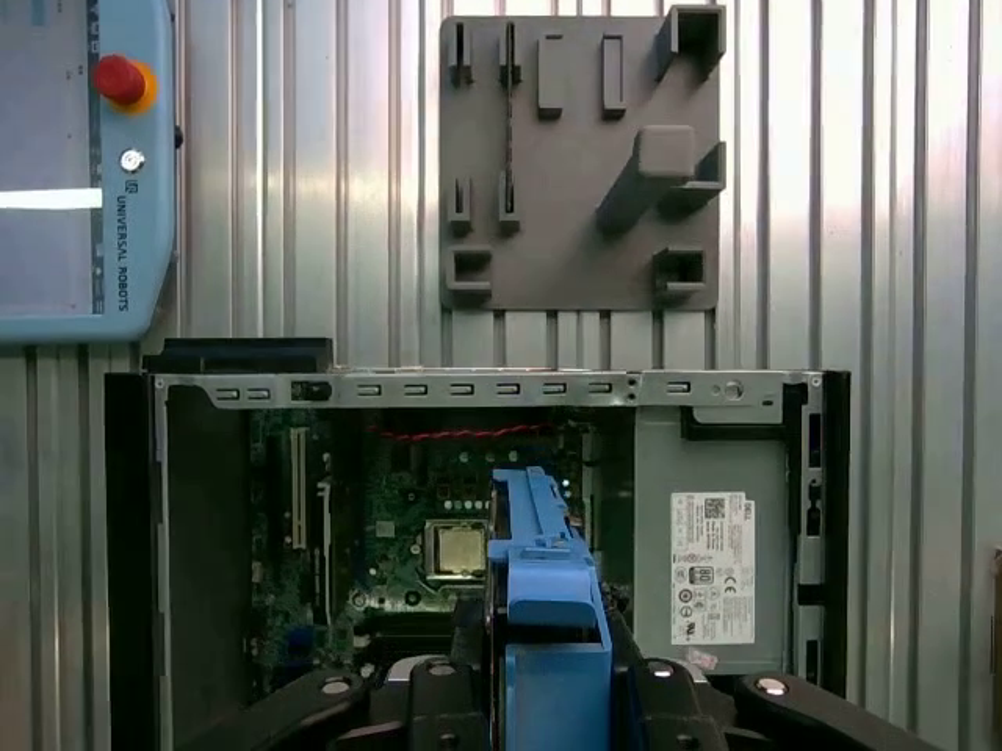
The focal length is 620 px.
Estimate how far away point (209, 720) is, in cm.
36.0
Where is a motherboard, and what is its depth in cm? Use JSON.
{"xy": [370, 523], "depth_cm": 45.3}
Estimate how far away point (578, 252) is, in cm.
45.9
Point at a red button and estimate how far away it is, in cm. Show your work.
Pixel: (119, 82)
Endpoints: (108, 97), (131, 63)
Span in pixels = sqrt((131 - 108)^2 + (97 - 63)^2) = 41 px
True span ≈ 2.7 cm
Distance from the camera = focal length * true span / span in pixels = 620 * 2.7 / 41 = 40.8 cm
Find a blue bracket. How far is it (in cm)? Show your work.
Pixel: (558, 679)
Endpoints: (508, 614), (601, 605)
Span in pixels = sqrt((601 - 508)^2 + (614 - 605)^2) = 93 px
True span ≈ 2.0 cm
Distance from the camera = focal length * true span / span in pixels = 620 * 2.0 / 93 = 13.3 cm
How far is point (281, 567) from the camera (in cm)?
45.2
